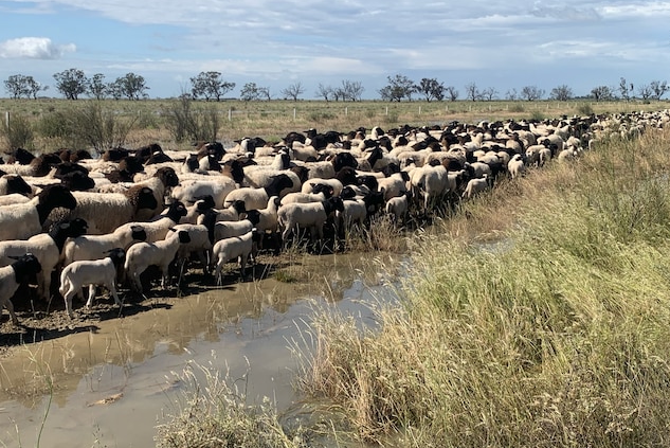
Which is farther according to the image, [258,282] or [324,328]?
[258,282]

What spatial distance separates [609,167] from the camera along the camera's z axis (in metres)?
10.1

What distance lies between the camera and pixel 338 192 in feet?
45.6

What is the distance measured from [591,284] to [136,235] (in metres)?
6.41

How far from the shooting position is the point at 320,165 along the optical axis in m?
16.2

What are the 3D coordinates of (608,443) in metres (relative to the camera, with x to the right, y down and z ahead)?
(2.00, 1.60, 4.77)

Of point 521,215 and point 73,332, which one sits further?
point 521,215

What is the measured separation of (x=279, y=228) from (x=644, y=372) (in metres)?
8.02

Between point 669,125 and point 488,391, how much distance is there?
1557 inches

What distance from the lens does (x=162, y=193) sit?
12.4m

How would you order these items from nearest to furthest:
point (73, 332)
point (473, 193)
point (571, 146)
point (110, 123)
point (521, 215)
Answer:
point (73, 332) → point (521, 215) → point (473, 193) → point (571, 146) → point (110, 123)

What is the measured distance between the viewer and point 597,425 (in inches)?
189

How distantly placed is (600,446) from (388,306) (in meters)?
3.11

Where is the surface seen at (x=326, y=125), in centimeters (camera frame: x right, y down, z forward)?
(-64, -735, 4732)

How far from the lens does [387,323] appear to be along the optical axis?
21.1ft

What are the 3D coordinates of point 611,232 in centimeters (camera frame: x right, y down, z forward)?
(359, 11, 834)

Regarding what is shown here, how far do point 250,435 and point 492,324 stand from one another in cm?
262

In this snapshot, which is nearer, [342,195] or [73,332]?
[73,332]

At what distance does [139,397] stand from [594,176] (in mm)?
8064

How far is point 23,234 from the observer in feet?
31.0

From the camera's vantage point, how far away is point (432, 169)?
15.8 m

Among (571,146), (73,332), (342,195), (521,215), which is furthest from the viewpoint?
(571,146)

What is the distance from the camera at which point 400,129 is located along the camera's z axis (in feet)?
103
